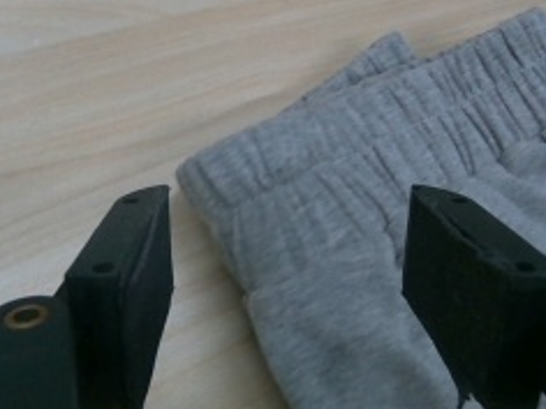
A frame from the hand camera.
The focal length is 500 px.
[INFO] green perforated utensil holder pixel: Not in view
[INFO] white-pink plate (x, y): Not in frame
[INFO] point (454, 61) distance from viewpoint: 192mm
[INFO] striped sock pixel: Striped sock not found
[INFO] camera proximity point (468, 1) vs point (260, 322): Point (260, 322)
